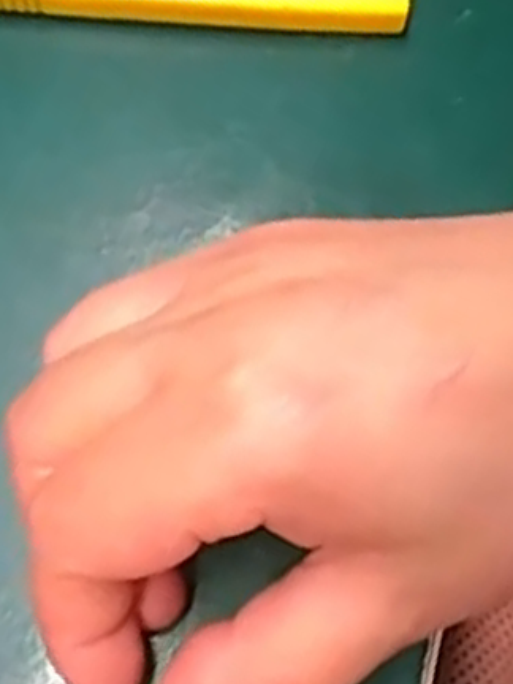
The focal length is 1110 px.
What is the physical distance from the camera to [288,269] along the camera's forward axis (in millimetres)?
186

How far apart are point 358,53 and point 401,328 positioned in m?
0.11

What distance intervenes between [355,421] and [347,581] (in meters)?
0.03

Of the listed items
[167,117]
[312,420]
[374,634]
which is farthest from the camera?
[167,117]

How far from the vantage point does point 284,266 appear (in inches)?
7.36

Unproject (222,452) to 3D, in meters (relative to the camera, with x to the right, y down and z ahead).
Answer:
(-0.005, 0.017, 0.170)

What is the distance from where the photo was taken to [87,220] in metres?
0.25

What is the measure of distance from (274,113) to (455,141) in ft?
0.14

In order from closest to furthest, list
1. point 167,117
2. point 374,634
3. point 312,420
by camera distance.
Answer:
point 312,420 < point 374,634 < point 167,117

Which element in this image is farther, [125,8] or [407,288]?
[125,8]

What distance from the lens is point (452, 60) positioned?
0.26 meters

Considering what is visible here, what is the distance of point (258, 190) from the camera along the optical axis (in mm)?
252

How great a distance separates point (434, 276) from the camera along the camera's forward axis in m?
0.18

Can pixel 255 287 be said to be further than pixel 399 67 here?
No

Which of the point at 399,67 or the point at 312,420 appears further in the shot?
the point at 399,67

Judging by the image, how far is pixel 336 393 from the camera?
0.551 feet

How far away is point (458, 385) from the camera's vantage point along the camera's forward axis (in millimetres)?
171

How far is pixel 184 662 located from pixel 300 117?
0.13m

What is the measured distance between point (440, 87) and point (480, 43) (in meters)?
0.02

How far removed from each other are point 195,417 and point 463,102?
12.4cm

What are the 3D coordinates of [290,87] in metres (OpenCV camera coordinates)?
(0.008, -0.059, 0.260)

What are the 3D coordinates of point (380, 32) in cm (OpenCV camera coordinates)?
(2.8, -7.2, 26.2)

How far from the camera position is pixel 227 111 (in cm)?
25.8
